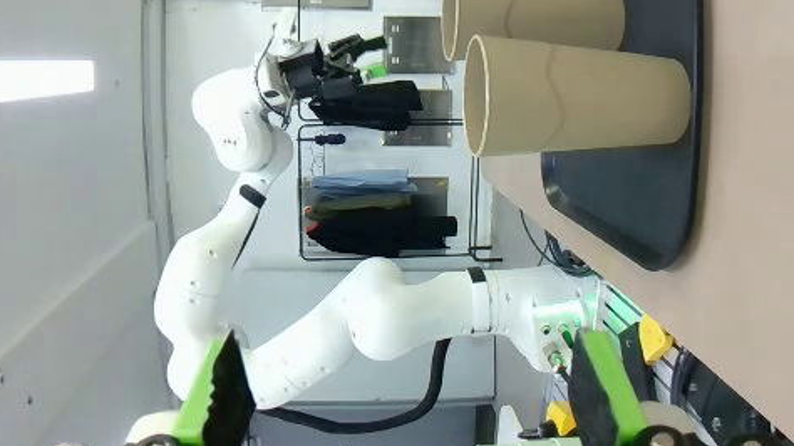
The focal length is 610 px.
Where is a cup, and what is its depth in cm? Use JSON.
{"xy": [535, 96], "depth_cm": 38.8}
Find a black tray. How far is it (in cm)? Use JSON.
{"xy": [632, 197], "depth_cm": 50.7}
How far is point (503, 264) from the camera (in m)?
4.102
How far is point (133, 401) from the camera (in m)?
3.361
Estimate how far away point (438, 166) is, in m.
4.216
